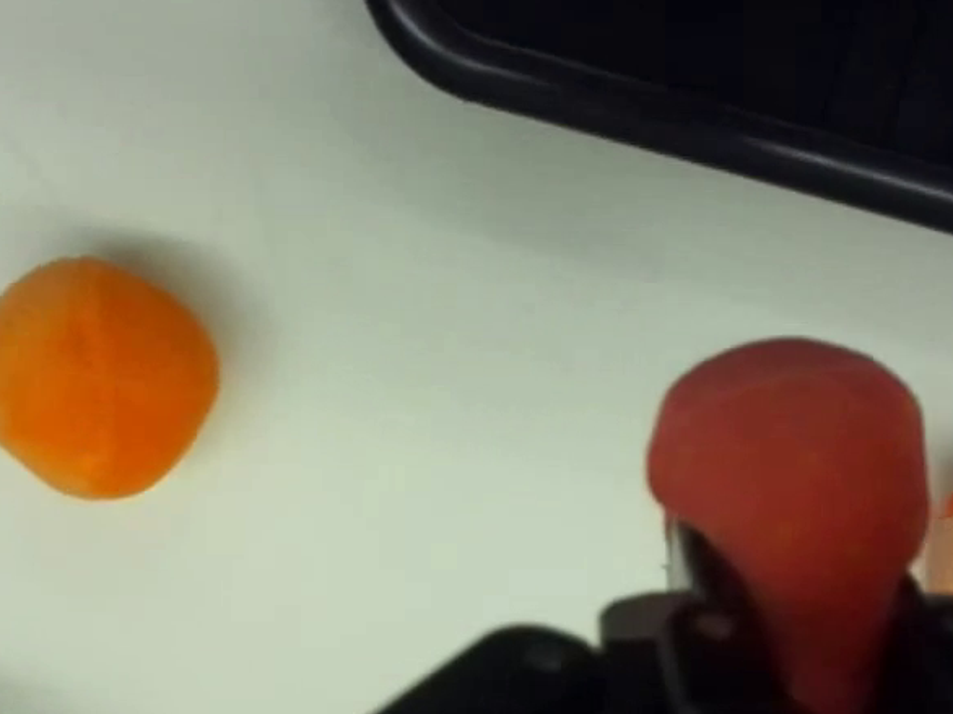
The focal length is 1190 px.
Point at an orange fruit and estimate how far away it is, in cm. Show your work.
Pixel: (98, 355)
Edges: (20, 461), (162, 290)
Span in pixels = sqrt((162 - 20)^2 + (461 - 290)^2) = 222 px
True span: about 5.2 cm
Depth = focal length * true span / span in pixels = 1190 * 5.2 / 222 = 27.9 cm
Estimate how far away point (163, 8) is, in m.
0.30
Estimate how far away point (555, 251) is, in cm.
31.4
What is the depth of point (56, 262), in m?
0.29
